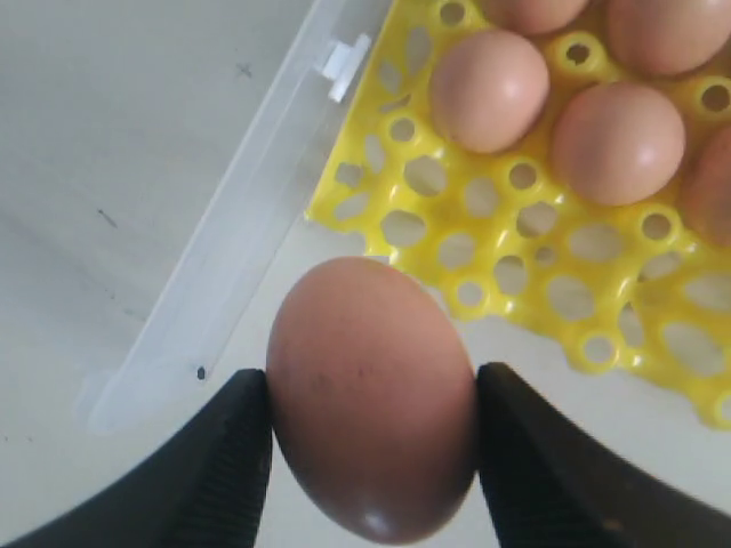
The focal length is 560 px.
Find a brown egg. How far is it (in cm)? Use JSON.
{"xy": [371, 377], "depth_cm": 10.0}
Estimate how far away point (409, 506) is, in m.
0.10
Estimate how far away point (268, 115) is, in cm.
27.2
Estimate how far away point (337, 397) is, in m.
0.10
